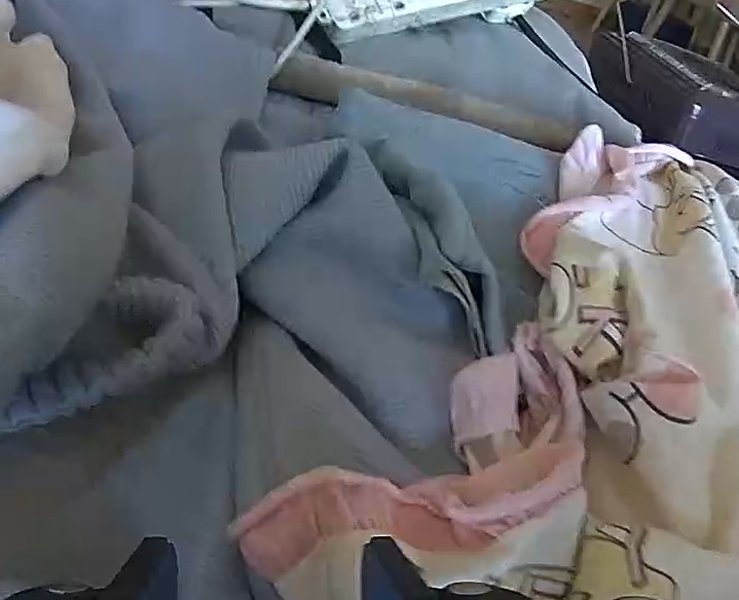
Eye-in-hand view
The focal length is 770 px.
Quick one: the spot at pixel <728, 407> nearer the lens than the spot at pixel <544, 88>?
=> Yes
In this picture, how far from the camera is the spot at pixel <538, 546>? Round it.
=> Around 7 in
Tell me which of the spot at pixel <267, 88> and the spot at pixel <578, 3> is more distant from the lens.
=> The spot at pixel <578, 3>
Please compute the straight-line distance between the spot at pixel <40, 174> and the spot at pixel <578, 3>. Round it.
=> Around 140 in
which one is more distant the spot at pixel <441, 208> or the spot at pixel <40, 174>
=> The spot at pixel <441, 208>
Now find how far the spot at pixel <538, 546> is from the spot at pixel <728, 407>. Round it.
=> Around 5 in
